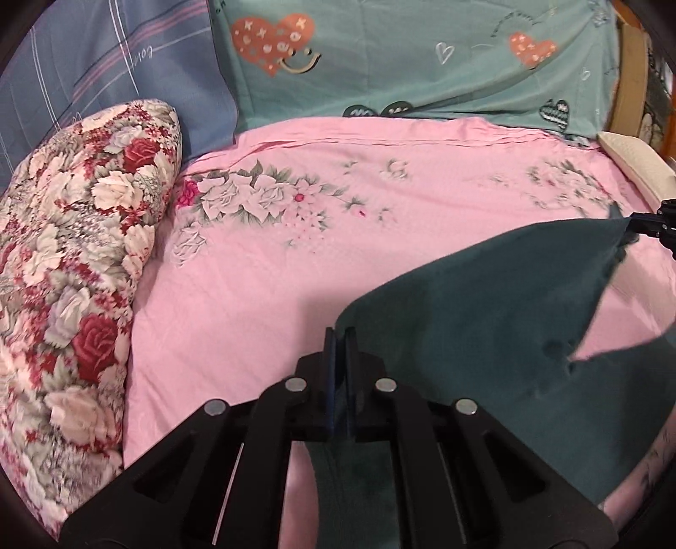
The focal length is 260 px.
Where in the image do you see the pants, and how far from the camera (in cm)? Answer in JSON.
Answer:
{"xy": [499, 321], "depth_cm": 20.1}

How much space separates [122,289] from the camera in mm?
213

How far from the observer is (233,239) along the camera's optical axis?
0.30 m

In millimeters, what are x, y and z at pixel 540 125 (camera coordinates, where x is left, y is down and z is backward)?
(-534, -376, -449)

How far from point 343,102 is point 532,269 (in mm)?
452

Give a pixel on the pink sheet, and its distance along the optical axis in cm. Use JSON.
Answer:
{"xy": [296, 270], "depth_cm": 26.4}

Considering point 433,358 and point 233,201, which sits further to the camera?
point 233,201

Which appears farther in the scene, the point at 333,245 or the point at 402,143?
the point at 402,143

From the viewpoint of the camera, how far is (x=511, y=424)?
0.485 ft

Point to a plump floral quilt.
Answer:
[80, 262]

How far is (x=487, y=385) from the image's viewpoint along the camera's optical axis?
0.17 meters

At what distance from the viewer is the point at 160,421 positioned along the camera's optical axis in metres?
0.16

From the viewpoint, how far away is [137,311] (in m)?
0.24

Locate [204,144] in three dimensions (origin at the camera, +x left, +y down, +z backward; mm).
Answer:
(247, -229, -395)

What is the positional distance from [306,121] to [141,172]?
296 millimetres

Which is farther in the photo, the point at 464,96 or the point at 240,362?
the point at 464,96

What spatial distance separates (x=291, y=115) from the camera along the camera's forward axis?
0.47 m

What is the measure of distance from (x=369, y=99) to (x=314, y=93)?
11.1 centimetres

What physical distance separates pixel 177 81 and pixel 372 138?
1.246 feet

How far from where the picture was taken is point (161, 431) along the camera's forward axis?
15.6cm
